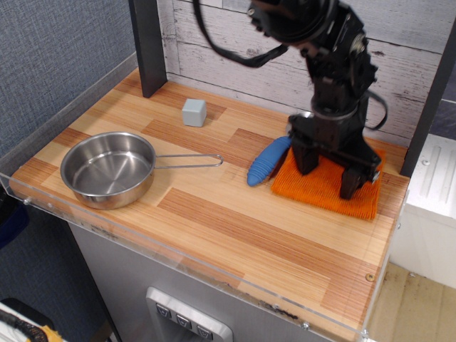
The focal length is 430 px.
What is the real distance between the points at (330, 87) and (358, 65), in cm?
3.2
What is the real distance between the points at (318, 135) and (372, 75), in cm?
7.4
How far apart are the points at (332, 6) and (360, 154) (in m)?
0.176
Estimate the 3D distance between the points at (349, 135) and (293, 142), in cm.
5.9
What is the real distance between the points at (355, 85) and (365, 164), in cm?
9.1
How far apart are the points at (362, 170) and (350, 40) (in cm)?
14.1
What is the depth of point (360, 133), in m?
0.415
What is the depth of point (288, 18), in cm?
25.1
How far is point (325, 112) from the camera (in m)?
0.377
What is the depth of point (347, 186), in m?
0.422
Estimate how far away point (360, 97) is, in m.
0.365
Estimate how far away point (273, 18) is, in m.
0.267
